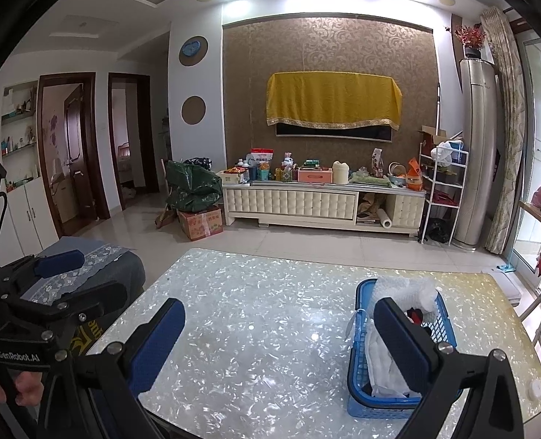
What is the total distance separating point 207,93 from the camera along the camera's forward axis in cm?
194.7

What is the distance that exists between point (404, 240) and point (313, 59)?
1753 mm

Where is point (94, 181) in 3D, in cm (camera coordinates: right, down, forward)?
(-233.8, -54.4, 229.8)

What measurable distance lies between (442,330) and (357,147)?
177.3 cm

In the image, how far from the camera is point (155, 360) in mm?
70

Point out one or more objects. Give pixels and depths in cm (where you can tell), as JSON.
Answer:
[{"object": "shiny pearl-patterned table", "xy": [264, 333], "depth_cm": 45.1}, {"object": "blue plastic basket", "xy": [357, 387], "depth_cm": 19.8}, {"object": "grey lace-trimmed cover", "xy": [91, 263]}]

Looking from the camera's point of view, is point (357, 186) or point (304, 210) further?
point (304, 210)

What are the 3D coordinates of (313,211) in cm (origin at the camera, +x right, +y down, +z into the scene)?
(34.8, -6.6, 178.9)

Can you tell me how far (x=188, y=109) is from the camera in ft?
6.752

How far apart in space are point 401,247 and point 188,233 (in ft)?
5.684

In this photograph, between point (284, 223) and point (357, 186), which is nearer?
point (357, 186)

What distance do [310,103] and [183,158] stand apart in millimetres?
1431

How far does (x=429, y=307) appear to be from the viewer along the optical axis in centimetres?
26.4

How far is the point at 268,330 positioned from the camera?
459mm

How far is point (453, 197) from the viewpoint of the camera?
1.457 metres

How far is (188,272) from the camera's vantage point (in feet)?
2.214

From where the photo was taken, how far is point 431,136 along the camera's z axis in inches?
55.01

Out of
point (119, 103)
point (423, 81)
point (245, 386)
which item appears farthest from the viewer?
point (119, 103)
